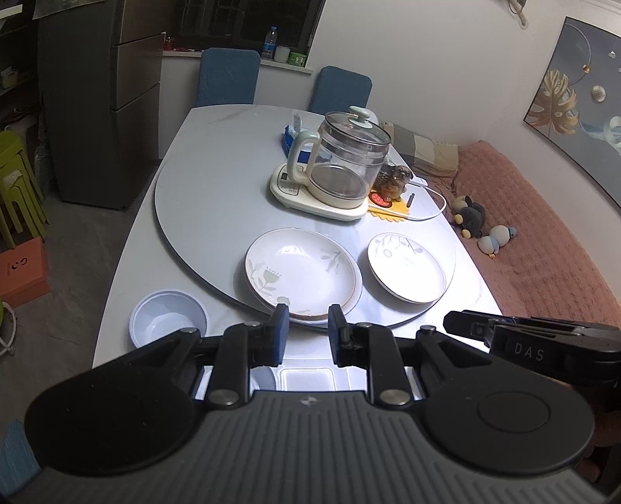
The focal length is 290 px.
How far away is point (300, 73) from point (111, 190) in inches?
54.17

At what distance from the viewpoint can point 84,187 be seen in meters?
1.355

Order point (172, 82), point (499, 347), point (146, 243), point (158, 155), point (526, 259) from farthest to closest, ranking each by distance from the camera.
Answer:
point (158, 155) → point (172, 82) → point (526, 259) → point (146, 243) → point (499, 347)

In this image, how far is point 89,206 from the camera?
1472 millimetres

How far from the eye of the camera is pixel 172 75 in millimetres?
1482

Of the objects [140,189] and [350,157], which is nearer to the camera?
[350,157]

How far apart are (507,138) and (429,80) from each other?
2.588ft

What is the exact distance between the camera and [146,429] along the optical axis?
0.142 ft

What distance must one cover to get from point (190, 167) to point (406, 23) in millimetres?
1706

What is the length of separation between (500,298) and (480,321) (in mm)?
1399

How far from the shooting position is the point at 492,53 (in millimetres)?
1494

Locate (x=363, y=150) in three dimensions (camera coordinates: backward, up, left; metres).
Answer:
(-0.545, 0.181, -0.104)

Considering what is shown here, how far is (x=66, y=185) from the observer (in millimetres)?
1317

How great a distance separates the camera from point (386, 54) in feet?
5.161

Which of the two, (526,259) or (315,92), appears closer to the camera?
(526,259)

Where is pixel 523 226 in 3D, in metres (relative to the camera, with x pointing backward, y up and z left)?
(-1.436, 0.096, -1.316)

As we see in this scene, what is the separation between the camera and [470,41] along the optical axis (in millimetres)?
1454
